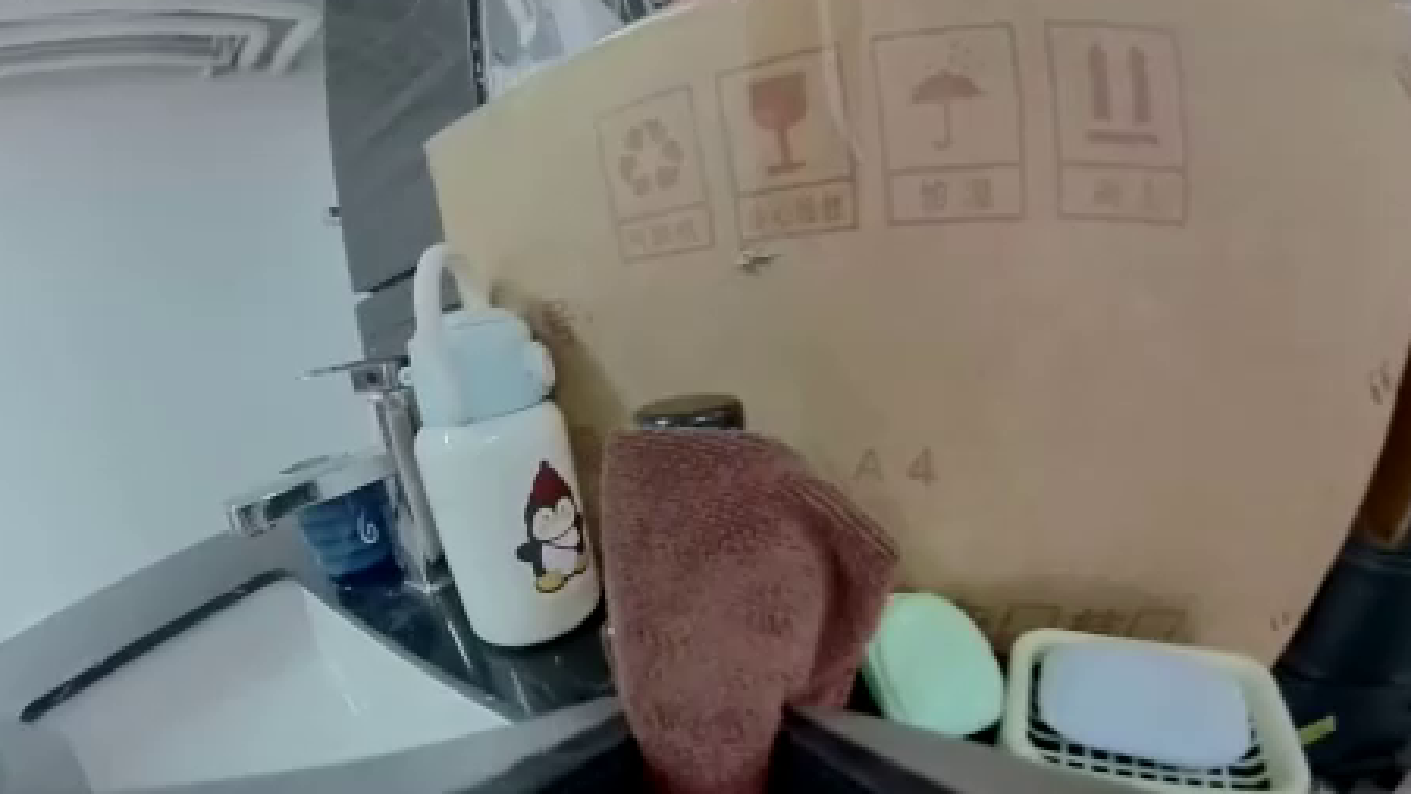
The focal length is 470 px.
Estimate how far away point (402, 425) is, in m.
0.279
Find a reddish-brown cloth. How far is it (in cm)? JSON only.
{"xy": [719, 619], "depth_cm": 8.7}
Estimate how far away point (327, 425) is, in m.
1.908
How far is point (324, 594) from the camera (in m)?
0.327
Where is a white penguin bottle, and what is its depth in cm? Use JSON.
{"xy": [493, 500], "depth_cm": 22.2}
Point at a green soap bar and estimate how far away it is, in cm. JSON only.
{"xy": [935, 660], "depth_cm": 18.0}
